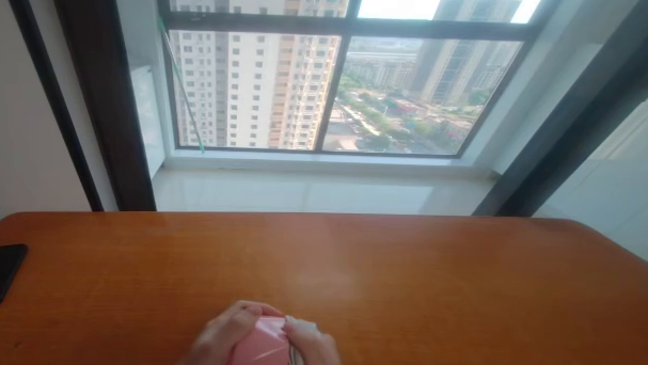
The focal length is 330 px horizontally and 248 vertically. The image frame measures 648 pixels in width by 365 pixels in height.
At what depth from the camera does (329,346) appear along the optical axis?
12.64 inches

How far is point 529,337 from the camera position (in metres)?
0.485

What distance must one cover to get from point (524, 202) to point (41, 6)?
1.128 m

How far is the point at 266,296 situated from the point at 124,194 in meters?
0.493

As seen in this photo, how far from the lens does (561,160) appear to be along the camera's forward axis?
0.899 metres

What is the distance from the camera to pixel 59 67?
46.5 centimetres

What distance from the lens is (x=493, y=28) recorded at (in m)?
2.218

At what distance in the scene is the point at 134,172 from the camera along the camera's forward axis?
2.242ft

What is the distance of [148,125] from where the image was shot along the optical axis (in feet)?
6.084

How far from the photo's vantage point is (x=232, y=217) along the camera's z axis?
66.0cm

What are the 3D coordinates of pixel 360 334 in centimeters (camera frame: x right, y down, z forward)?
(4.8, 26.6, 43.8)

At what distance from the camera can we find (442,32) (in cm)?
224.4

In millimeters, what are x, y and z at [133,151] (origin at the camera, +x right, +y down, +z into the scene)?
(-411, -95, 657)

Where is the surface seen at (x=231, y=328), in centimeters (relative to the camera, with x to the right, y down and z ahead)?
(-8.7, 18.7, 29.4)
